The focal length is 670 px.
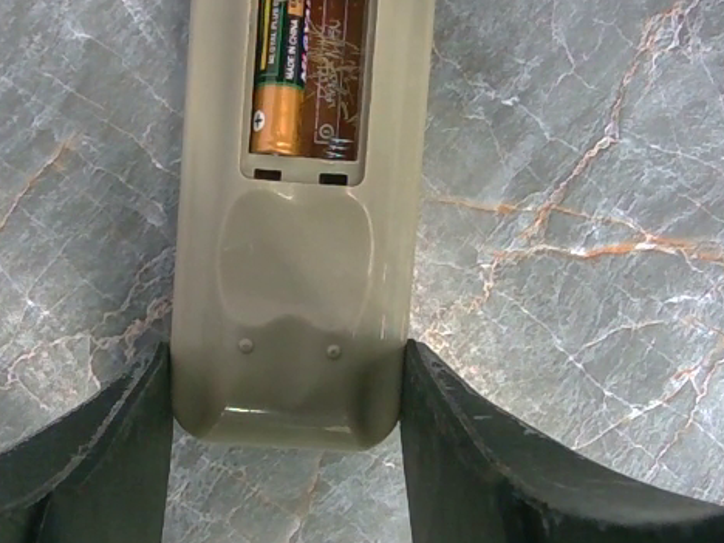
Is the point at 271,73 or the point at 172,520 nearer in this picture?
the point at 271,73

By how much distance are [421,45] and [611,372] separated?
0.097 meters

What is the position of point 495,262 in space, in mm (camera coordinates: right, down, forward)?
(32, -2, 166)

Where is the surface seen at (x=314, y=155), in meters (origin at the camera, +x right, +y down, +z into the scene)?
(-0.010, -0.023, 0.132)

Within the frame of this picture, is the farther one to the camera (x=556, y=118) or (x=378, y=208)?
(x=556, y=118)

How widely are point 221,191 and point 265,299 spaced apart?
0.075ft

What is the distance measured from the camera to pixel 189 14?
130 millimetres

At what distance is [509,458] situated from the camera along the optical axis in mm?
87

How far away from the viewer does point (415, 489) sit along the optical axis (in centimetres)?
12.9

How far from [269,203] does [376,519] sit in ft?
0.278

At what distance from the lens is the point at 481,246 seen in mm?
165

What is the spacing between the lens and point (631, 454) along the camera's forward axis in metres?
0.180

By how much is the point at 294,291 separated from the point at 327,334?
1.1cm

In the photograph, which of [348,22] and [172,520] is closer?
[348,22]

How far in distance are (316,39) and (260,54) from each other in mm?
11

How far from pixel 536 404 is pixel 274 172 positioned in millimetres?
90

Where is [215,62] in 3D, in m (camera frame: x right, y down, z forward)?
(-0.029, -0.041, 0.128)

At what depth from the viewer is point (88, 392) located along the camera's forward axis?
0.145 meters

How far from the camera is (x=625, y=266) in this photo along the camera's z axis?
17.5 cm

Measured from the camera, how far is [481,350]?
16.8cm

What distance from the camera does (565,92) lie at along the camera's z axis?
0.167 metres
